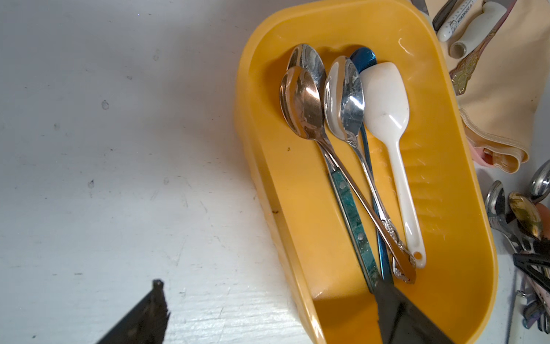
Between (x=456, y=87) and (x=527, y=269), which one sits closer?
(x=456, y=87)

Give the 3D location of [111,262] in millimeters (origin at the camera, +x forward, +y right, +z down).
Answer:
(162, -106, 55)

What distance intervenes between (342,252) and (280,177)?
85mm

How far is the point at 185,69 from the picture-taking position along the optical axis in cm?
17.6

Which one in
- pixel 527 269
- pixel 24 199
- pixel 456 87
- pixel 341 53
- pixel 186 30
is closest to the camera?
pixel 24 199

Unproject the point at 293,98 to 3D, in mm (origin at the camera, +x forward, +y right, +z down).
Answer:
(178, 14, -51)

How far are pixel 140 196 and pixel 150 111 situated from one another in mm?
55

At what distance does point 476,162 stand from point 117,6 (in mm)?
371

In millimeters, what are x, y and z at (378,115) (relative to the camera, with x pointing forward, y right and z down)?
(212, 89, -46)

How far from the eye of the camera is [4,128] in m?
0.14

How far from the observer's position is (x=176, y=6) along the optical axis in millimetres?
173

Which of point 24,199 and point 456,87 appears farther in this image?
point 456,87

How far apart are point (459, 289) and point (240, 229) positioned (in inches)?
7.50

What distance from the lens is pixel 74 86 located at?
15.2 centimetres

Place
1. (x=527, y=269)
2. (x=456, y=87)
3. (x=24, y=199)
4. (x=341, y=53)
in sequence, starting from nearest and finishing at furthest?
(x=24, y=199) → (x=341, y=53) → (x=456, y=87) → (x=527, y=269)

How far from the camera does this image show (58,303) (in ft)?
0.50

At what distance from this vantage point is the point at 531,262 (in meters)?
0.29

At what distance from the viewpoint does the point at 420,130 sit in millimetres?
213

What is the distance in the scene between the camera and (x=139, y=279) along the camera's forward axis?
0.551 ft

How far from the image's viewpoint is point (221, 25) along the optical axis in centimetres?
18.6

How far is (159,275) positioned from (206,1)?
0.630ft

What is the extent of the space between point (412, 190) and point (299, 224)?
11.6 centimetres

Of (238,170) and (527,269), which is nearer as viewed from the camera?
(238,170)
